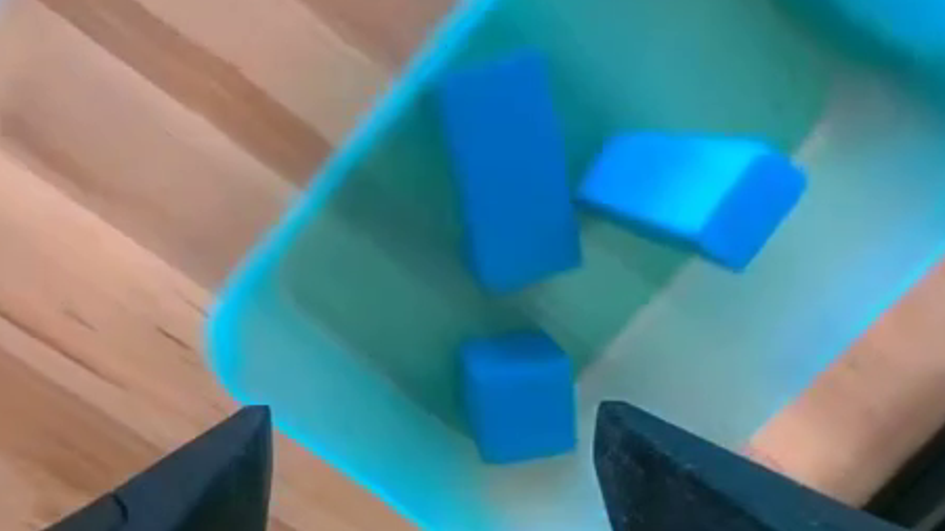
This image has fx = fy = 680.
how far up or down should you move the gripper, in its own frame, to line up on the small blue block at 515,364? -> You'd move 32 mm down.
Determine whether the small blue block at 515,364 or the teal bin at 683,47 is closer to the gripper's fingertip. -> The small blue block, it's closer.
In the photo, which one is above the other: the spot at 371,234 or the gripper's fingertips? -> The spot at 371,234 appears above the gripper's fingertips in the photo.
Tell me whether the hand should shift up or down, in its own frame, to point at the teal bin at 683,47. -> Go up.
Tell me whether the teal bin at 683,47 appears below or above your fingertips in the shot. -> The teal bin at 683,47 appears above the fingertips in the shot.
